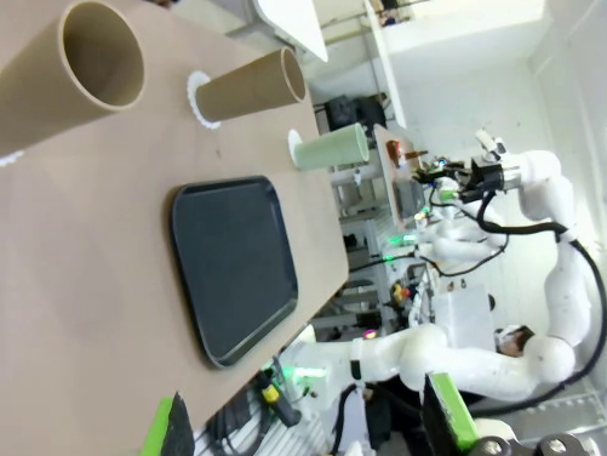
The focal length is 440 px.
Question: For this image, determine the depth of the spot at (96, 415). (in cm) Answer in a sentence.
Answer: In camera coordinates, the spot at (96, 415) has a depth of 37.7 cm.

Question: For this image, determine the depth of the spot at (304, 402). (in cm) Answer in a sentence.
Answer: In camera coordinates, the spot at (304, 402) has a depth of 108.7 cm.

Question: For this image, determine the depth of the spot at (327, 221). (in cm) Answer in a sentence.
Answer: In camera coordinates, the spot at (327, 221) has a depth of 115.5 cm.

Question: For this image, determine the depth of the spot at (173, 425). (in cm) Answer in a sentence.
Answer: In camera coordinates, the spot at (173, 425) has a depth of 10.8 cm.

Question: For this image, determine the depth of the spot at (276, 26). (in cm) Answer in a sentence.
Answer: In camera coordinates, the spot at (276, 26) has a depth of 112.9 cm.

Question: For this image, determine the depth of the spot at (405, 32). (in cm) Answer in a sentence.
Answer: In camera coordinates, the spot at (405, 32) has a depth of 378.0 cm.

